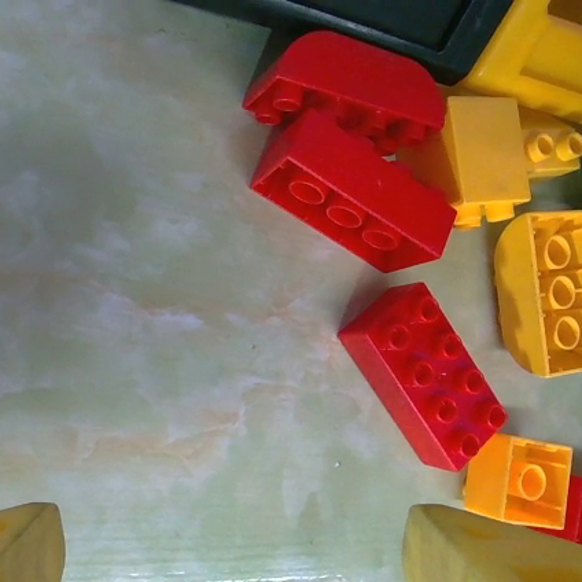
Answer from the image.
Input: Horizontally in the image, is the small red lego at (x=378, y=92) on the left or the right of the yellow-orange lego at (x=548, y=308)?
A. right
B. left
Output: B
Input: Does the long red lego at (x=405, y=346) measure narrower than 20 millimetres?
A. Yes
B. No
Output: B
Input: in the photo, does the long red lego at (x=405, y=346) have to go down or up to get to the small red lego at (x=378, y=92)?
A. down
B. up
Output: B
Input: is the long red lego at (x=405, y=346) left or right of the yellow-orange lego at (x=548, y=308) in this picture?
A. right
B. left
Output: B
